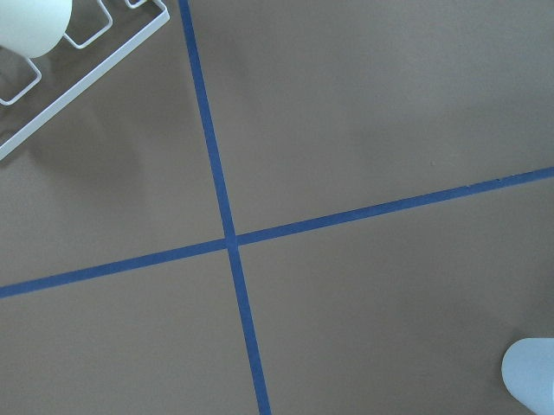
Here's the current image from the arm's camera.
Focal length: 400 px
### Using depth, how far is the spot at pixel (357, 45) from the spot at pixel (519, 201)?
223 mm

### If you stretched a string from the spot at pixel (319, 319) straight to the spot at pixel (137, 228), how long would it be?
189 mm

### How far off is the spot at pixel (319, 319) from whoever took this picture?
368 mm

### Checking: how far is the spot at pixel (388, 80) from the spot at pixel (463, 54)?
86 mm

